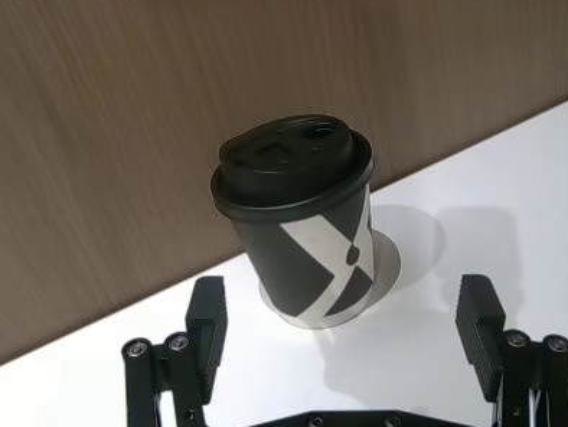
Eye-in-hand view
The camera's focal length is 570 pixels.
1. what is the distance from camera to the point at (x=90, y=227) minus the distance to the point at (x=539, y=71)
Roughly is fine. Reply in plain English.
Depth difference is -3 in.
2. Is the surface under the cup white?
Yes, the cup is standing on a white surface.
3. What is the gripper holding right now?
The gripper isn't holding anything; its jaws are open.
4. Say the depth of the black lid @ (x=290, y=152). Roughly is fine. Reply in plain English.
Close to 11 in.
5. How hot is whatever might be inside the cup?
I can't tell its temperature from a photo.
